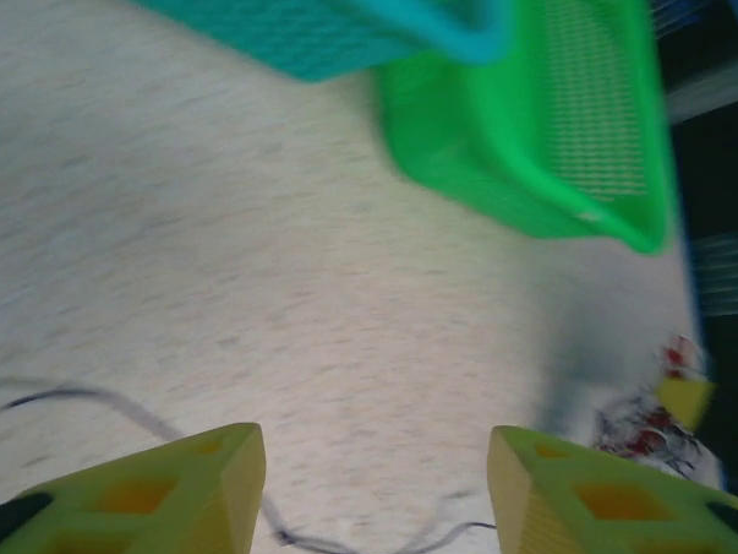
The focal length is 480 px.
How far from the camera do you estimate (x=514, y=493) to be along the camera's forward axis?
7.8 centimetres

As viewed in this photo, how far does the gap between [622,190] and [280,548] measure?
0.363m

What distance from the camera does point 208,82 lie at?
232 mm

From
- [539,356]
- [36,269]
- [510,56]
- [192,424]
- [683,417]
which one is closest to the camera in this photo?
[36,269]

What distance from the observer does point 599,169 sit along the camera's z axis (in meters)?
0.408

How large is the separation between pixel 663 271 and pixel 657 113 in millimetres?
318

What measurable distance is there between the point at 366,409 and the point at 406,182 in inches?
5.90

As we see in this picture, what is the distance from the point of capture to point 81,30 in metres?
0.197

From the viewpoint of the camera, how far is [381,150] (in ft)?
1.007

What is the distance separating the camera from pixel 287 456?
0.223 m

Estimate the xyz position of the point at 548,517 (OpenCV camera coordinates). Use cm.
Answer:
(2.4, 3.2, 6.3)

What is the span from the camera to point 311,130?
0.888ft

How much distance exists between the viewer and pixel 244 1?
0.628 feet

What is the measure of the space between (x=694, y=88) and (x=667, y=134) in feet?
0.265

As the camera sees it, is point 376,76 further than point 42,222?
Yes

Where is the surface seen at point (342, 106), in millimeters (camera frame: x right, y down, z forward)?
(-16, -105, 291)

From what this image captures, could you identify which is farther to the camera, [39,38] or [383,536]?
[383,536]

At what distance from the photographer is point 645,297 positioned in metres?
0.576

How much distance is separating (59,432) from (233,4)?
0.582ft

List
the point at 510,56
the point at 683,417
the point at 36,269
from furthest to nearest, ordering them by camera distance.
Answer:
the point at 510,56 → the point at 683,417 → the point at 36,269

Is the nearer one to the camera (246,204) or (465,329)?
(246,204)

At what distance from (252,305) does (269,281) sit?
0.051 ft

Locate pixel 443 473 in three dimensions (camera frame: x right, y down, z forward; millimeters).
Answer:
(45, 119, 289)
